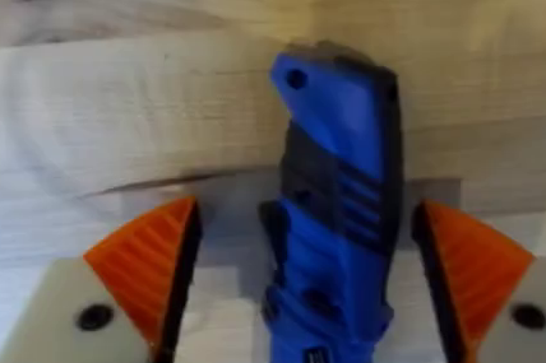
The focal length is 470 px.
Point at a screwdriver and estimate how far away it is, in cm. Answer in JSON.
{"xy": [334, 166], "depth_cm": 18.3}
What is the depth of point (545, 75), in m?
0.194
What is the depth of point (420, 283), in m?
0.231
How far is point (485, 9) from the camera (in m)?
0.181
